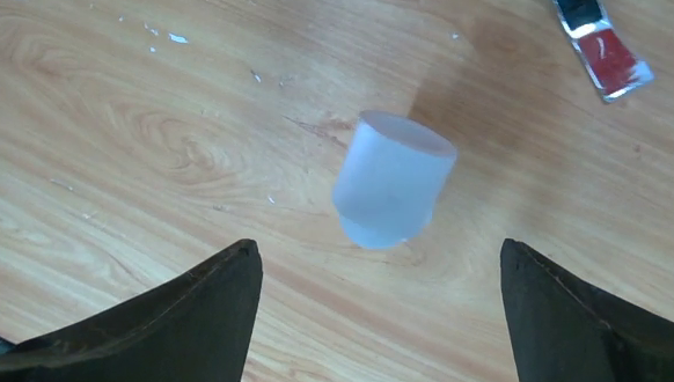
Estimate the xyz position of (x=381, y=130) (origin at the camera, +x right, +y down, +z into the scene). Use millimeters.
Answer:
(14, -18, 151)

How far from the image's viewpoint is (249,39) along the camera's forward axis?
0.674 feet

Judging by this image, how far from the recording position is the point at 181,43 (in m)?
0.215

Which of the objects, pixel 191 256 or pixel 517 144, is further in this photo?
pixel 191 256

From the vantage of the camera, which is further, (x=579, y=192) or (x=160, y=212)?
(x=160, y=212)

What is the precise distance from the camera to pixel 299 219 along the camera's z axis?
228 millimetres

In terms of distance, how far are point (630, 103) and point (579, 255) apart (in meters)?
0.064

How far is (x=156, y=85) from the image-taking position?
225 mm

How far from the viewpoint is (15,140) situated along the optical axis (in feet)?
0.842

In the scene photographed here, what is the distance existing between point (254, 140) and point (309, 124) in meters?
0.027

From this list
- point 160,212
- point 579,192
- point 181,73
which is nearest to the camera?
point 579,192

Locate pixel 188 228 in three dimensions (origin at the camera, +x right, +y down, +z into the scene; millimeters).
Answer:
(-71, 18, 246)

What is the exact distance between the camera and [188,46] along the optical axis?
214mm

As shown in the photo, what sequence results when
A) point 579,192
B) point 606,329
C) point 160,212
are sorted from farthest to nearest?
point 160,212 > point 579,192 > point 606,329

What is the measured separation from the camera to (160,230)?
25.1 cm

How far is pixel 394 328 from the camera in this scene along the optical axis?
23.3 centimetres

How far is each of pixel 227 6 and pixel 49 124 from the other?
11.1 centimetres

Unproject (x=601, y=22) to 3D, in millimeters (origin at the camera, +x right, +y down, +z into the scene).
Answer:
(79, -51, 142)

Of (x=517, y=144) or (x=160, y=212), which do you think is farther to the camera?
(x=160, y=212)

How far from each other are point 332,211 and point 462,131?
6.7 cm

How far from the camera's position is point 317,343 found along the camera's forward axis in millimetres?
248

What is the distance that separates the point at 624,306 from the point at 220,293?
0.273 ft

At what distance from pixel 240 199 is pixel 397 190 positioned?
0.336ft
